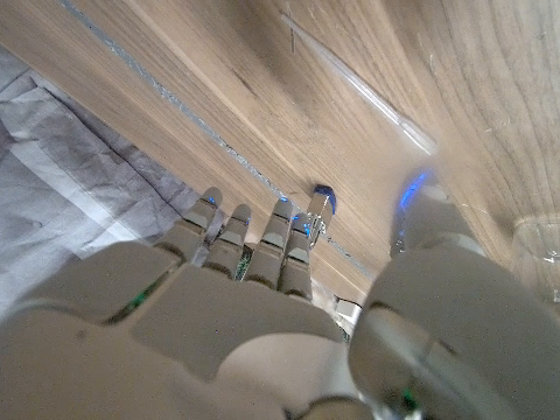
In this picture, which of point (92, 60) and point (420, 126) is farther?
point (92, 60)

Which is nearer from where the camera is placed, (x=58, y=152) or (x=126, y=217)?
(x=58, y=152)

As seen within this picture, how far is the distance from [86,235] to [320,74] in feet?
1.677

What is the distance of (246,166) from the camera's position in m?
0.392

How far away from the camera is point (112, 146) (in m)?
0.515

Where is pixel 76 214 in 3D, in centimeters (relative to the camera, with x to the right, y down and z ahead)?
(-37.4, 0.7, 47.4)

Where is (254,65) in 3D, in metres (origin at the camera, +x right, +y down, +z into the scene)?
(-0.022, -0.117, 0.231)

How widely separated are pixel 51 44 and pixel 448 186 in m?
0.512

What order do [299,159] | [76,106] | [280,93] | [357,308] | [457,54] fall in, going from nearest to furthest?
1. [457,54]
2. [280,93]
3. [299,159]
4. [76,106]
5. [357,308]

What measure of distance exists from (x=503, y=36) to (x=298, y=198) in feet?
0.954

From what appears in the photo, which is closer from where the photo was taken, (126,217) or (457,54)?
(457,54)

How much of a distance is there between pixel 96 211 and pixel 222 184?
24.6 cm

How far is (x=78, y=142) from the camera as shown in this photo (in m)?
0.481

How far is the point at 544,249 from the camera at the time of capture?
0.258m

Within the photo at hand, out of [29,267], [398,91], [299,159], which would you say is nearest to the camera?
[398,91]

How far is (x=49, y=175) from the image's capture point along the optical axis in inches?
17.63

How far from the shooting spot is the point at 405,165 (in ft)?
0.819

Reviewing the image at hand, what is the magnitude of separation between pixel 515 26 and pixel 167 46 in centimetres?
27.0

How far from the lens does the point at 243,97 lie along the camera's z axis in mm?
272

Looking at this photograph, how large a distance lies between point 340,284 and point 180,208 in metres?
0.469

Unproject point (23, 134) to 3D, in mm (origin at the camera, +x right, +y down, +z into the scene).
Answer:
(-427, -115, 434)

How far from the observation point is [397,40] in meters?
0.166

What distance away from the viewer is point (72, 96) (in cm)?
46.2
